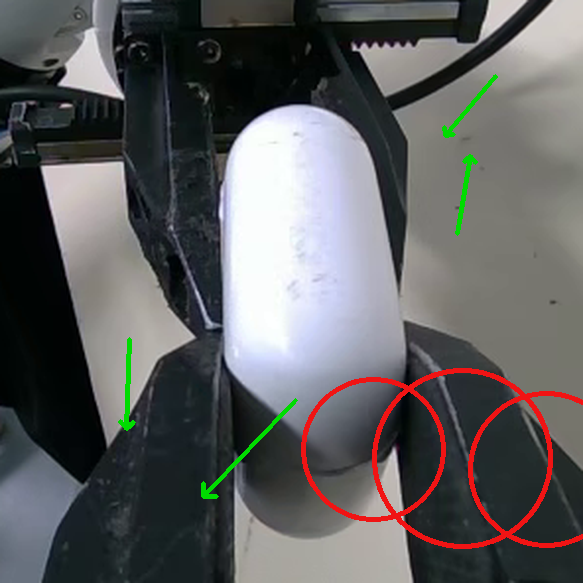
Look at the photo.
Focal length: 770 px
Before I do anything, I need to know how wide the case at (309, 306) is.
20 millimetres
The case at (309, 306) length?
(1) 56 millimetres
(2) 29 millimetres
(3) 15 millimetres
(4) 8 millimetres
(1)
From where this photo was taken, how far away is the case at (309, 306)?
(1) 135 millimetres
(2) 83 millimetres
(2)
